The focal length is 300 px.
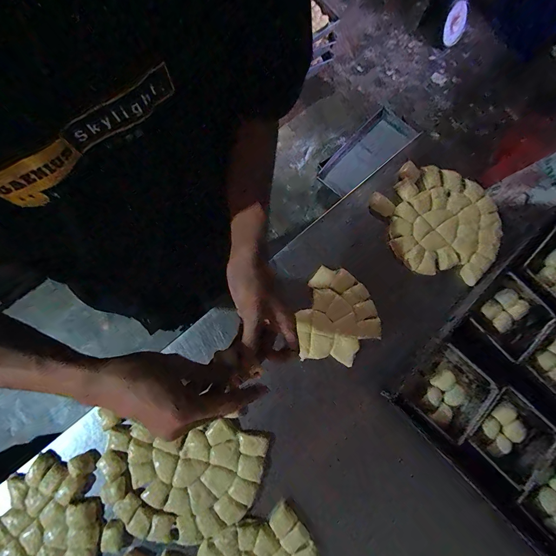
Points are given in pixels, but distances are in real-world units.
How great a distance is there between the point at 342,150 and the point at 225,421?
1.363m

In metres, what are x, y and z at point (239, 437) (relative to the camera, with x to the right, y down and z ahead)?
(-0.062, 0.256, 0.483)

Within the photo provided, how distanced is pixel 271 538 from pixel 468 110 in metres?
1.925

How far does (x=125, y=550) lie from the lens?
45.3 cm

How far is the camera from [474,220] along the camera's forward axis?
0.540 meters

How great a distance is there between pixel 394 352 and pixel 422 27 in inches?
74.25

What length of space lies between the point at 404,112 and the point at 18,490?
188.4 centimetres

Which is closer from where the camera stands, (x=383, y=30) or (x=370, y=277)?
(x=370, y=277)

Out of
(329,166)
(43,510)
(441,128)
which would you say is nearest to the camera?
(43,510)

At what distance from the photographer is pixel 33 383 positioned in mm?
293

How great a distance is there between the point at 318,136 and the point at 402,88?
0.506 meters

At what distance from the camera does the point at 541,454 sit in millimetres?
461

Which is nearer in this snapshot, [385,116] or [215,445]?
[215,445]

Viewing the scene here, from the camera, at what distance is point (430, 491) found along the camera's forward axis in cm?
48.5

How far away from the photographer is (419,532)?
0.480 m

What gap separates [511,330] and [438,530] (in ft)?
1.110

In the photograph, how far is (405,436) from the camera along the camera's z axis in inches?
19.94

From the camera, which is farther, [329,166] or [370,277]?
[329,166]

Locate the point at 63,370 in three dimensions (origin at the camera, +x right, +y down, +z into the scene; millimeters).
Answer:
(-202, 87, 284)

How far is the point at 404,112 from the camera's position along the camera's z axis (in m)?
1.517

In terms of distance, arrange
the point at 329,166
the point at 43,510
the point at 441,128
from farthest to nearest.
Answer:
the point at 441,128, the point at 329,166, the point at 43,510

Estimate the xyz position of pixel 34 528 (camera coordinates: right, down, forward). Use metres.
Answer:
(-0.365, 0.375, 0.451)

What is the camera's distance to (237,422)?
487mm
